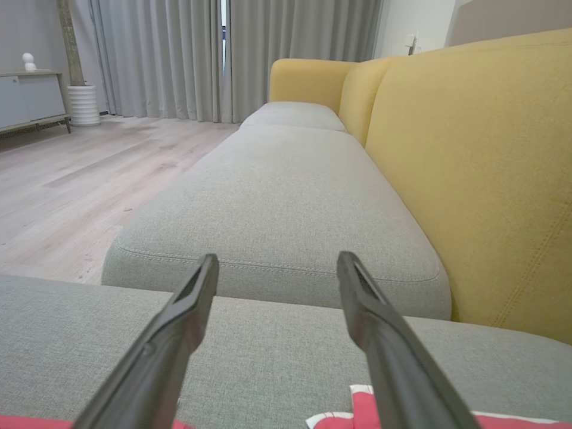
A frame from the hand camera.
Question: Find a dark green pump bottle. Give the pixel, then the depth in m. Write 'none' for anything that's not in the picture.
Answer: none

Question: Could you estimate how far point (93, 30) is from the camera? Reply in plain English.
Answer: It's roughly 3.14 m from the lens.

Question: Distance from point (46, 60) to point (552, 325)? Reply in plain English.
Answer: It comes to 3.64 m.

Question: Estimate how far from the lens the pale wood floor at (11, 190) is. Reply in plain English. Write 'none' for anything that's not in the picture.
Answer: Depth: 1.39 m.

